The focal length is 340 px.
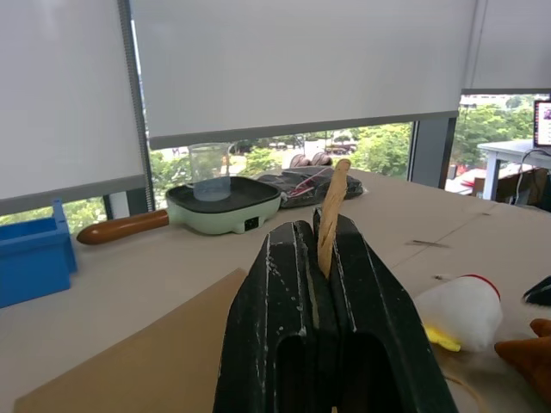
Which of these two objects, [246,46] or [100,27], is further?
[246,46]

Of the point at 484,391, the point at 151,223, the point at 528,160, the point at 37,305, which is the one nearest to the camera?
the point at 484,391

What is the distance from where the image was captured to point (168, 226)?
0.58m

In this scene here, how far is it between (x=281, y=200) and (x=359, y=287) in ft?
1.81

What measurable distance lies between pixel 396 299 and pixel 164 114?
2.605 ft

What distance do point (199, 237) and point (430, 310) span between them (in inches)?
13.87

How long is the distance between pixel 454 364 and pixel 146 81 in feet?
2.42

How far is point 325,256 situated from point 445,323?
0.887ft

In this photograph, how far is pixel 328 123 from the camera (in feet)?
3.52

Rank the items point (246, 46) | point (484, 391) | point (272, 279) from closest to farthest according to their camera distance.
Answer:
point (272, 279) → point (484, 391) → point (246, 46)

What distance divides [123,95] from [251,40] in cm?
35.2

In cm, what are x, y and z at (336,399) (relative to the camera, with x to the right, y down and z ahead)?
(1.1, 3.6, 6.3)

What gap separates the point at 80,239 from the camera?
500mm

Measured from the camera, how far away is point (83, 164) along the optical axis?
66.4 centimetres

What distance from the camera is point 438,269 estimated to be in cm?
43.3

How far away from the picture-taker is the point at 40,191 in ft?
2.06

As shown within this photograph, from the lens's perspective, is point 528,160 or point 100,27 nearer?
point 100,27

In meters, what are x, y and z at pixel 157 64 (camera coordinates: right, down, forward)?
(-0.259, -0.308, 0.737)

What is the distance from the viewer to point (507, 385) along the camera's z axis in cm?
26.6

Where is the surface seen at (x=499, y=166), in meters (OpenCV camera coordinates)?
(0.965, -0.174, 1.490)

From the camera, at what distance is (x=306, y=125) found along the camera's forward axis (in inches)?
40.27

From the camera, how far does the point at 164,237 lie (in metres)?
0.54

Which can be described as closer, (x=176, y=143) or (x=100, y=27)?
(x=100, y=27)
